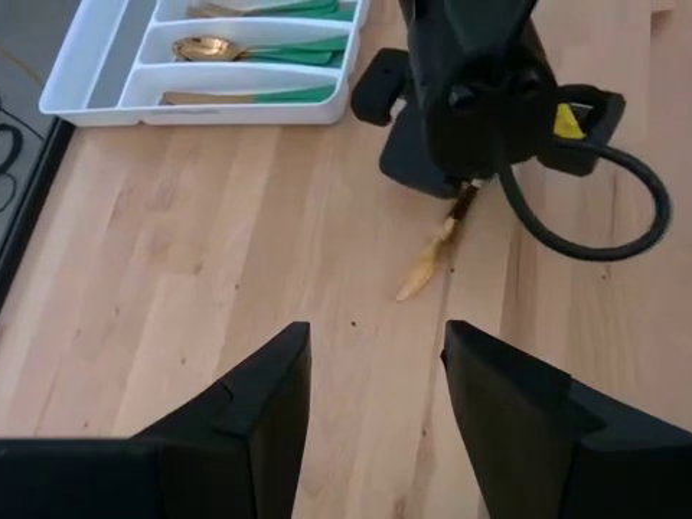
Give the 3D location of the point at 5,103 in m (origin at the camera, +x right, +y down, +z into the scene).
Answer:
(-1.594, -0.731, 2.113)

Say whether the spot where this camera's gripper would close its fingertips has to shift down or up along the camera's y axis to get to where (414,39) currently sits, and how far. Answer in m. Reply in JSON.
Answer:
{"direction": "up", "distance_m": 0.136}

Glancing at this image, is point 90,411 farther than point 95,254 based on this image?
No

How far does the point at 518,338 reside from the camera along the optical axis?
0.353 meters

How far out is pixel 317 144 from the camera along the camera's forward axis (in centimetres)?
46.7

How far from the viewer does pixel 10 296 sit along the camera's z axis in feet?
1.702

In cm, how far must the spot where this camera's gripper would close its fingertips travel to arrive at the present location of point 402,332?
27.5

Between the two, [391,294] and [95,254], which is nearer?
[391,294]

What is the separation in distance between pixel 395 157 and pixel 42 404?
422 millimetres

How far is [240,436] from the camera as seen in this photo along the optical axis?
0.190ft

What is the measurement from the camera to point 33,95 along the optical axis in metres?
2.063

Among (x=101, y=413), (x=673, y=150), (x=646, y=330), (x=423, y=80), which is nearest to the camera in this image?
(x=423, y=80)

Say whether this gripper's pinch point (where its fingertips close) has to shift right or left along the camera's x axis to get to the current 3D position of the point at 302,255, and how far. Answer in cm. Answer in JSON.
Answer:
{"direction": "left", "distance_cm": 4.7}

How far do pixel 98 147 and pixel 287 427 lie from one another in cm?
58.6

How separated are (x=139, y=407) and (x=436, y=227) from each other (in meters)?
0.316

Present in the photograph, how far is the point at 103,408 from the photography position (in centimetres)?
43.4

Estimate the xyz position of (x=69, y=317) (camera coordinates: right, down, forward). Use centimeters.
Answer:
(-29.4, 6.2, 48.2)

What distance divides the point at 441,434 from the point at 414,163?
20.1cm

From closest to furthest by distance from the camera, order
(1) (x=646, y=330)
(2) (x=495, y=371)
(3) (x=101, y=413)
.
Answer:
(2) (x=495, y=371) → (1) (x=646, y=330) → (3) (x=101, y=413)

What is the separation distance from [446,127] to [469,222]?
17.5cm

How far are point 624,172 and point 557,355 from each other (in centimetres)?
15.7

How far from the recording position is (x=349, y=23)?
48.1cm

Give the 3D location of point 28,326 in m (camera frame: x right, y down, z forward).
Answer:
(-0.349, 0.074, 0.496)

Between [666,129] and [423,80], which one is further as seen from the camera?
[666,129]

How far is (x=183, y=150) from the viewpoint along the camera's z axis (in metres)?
0.519

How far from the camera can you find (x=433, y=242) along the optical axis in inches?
15.63

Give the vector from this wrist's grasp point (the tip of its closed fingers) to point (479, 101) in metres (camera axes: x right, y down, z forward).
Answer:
(0.056, -0.095, 0.112)
